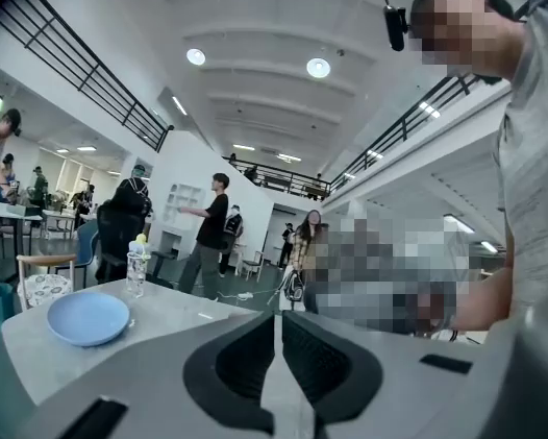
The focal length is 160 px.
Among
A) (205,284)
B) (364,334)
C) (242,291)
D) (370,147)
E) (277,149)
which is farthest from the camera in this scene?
(277,149)

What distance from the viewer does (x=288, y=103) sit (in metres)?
4.903

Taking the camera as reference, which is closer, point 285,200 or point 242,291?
point 242,291

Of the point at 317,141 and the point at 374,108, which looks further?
the point at 317,141

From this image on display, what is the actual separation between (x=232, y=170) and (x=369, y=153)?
11.341ft

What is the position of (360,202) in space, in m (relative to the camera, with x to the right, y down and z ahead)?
(1.891, -0.390, 3.149)

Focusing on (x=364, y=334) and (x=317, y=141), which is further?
(x=317, y=141)

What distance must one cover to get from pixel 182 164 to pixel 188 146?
569mm

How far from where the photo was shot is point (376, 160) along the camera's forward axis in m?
3.054

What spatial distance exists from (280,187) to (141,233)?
4.887 m

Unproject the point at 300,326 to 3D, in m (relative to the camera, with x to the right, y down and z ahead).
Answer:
(0.015, 0.062, 0.078)

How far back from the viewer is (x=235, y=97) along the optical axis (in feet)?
16.168

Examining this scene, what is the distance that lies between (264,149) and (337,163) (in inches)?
145.01

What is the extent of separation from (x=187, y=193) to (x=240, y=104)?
4013mm

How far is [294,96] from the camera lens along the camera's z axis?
456.6cm

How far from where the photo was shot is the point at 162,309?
1.438 ft

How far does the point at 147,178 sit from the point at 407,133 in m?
6.412

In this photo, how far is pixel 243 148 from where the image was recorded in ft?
25.384

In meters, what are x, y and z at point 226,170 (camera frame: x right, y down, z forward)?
(-1.261, -1.315, 4.050)

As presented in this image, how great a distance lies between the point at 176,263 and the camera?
3.038m

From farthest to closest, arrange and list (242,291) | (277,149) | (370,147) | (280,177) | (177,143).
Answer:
(277,149) → (280,177) → (177,143) → (370,147) → (242,291)

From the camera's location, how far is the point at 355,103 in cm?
410.4

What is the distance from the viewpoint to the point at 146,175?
4.080 metres
